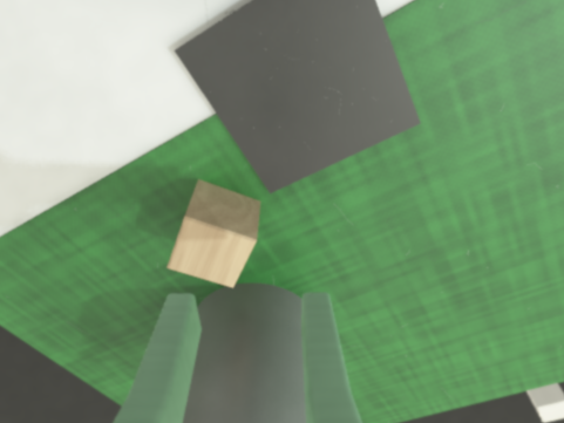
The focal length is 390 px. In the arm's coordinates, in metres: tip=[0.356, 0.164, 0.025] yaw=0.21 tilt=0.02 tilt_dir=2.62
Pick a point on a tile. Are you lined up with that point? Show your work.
Tile: at (301, 80)
Where the gripper would land: (263, 181)
Offset right in the image ≈ 0.017 m
Offset up in the image ≈ 0.046 m
Image right, in the arm's axes = (cos(yaw), sin(yaw)) = (cos(0.21), sin(0.21)) = (0.978, 0.208)
Image up, in the arm's axes = (-sin(yaw), cos(yaw)) = (-0.208, 0.978)
Move = offset right × image right + offset up × image up = 0.017 × (0.978, 0.208) + 0.046 × (-0.208, 0.978) = (0.007, 0.049) m
Target = tip + move = (0.356, 0.164) + (0.007, 0.049) = (0.363, 0.213) m
Length of the move = √(0.007² + 0.049²) = 0.049 m
Lined up (within 0.02 m)? 0.049 ≥ 0.02, so no
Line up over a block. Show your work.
Block: at (216, 234)
Where the gripper would land: (263, 181)
Offset right in the image ≈ -0.018 m
Offset up in the image ≈ -0.006 m
Image right, in the arm's axes = (cos(yaw), sin(yaw)) = (cos(0.21), sin(0.21)) = (0.978, 0.208)
Image up, in the arm's axes = (-sin(yaw), cos(yaw)) = (-0.208, 0.978)
Move = offset right × image right + offset up × image up = -0.018 × (0.978, 0.208) + (-0.006) × (-0.208, 0.978) = (-0.016, -0.010) m
Target = tip + move = (0.356, 0.164) + (-0.016, -0.010) = (0.340, 0.154) m
Length of the move = √((-0.016)² + (-0.010)²) = 0.019 m
Already lined up (within 0.02 m)? 0.019 < 0.02, so yes
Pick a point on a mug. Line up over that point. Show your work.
Mug: at (247, 367)
Where the gripper would land: (263, 181)
Offset right in the image ≈ -0.007 m
Offset up in the image ≈ -0.065 m
Image right, in the arm's axes = (cos(yaw), sin(yaw)) = (cos(0.21), sin(0.21)) = (0.978, 0.208)
Image up, in the arm's axes = (-sin(yaw), cos(yaw)) = (-0.208, 0.978)
Move = offset right × image right + offset up × image up = -0.007 × (0.978, 0.208) + (-0.065) × (-0.208, 0.978) = (0.007, -0.065) m
Target = tip + move = (0.356, 0.164) + (0.007, -0.065) = (0.363, 0.099) m
Length of the move = √(0.007² + (-0.065)²) = 0.065 m
Already lined up (within 0.02 m)? 0.065 ≥ 0.02, so no
